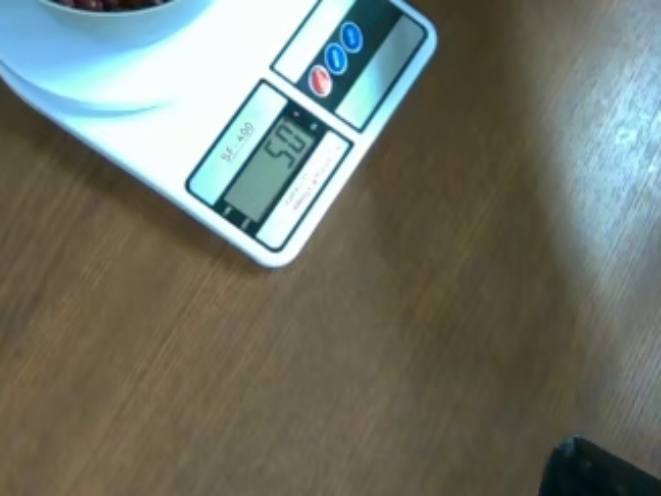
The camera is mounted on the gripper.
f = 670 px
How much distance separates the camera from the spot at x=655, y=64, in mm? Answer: 379
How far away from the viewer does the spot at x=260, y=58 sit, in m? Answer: 0.322
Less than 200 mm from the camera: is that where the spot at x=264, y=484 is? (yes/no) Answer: no
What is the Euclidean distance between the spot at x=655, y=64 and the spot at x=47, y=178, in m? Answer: 0.328
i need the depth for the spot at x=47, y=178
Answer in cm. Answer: 31.8
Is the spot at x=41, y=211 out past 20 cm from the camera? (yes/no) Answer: yes
